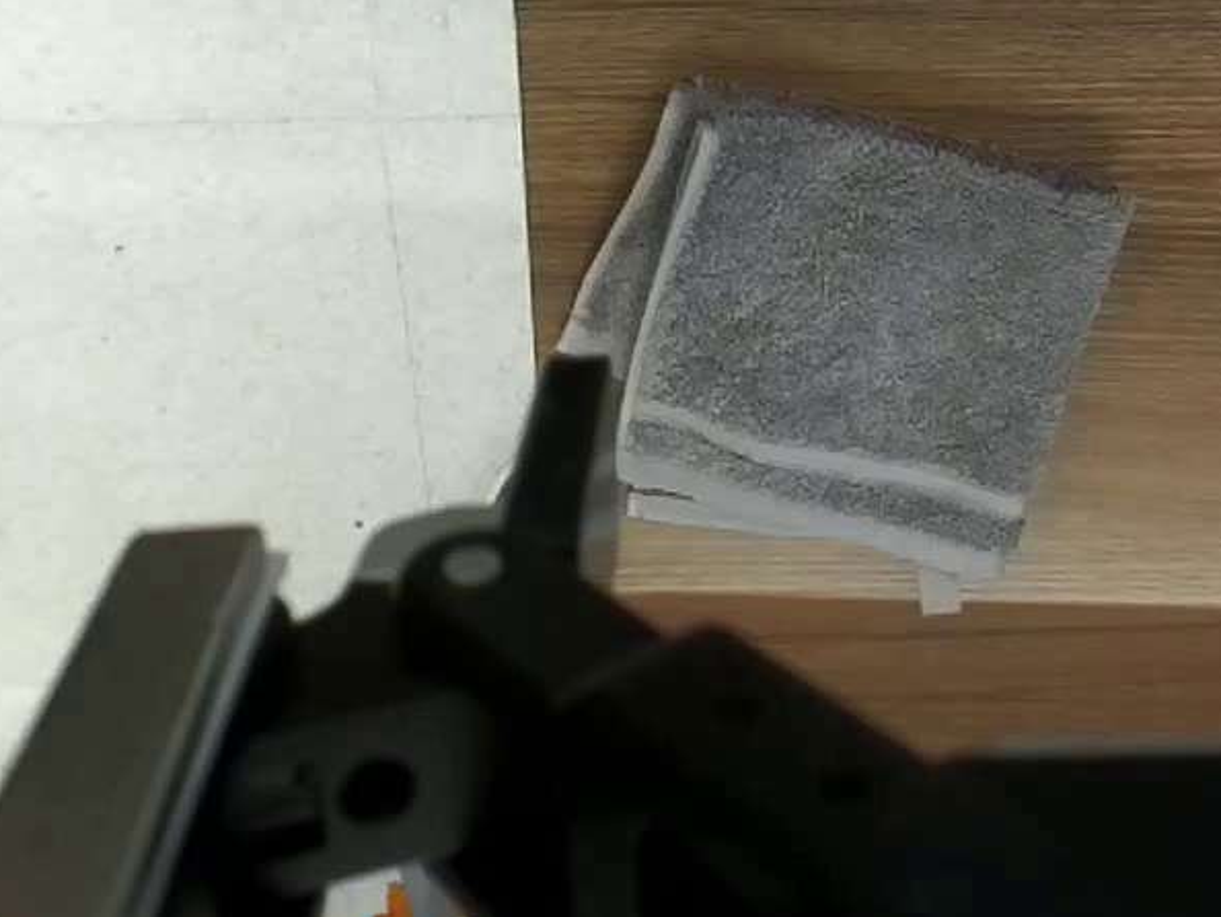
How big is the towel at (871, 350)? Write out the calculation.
Real span ≈ 18.5 cm
Opposite edges: (592, 269), (1063, 407)
Span in pixels = √((1063 - 592)² + (407 - 269)²) = 491 px
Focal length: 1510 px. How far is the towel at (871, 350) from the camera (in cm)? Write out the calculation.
Distance = focal length · real span / span in pixels = 1510 · 18.5 / 491 = 56.9 cm
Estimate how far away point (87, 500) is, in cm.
150.9
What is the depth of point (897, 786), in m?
0.08
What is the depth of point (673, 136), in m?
0.56
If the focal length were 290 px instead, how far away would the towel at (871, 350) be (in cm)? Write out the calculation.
Distance = focal length · real span / span in pixels = 290 · 18.5 / 491 = 10.9 cm
